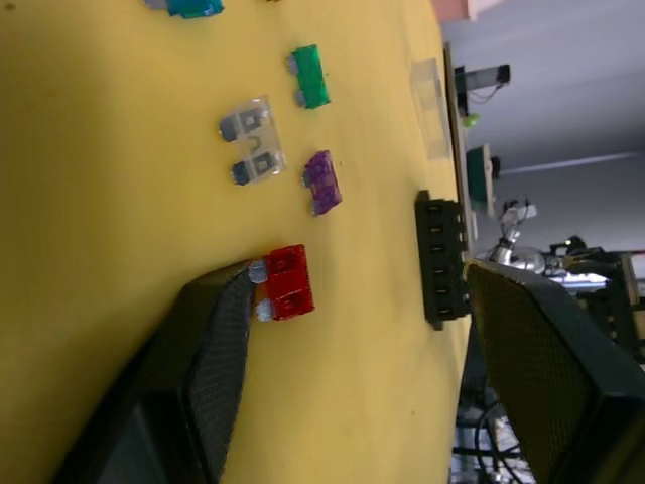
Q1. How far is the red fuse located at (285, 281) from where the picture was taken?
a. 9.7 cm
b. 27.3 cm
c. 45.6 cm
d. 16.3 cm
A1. a.

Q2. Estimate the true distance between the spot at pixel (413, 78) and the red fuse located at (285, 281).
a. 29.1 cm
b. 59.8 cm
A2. a.

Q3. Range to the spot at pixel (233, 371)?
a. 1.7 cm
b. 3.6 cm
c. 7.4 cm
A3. c.

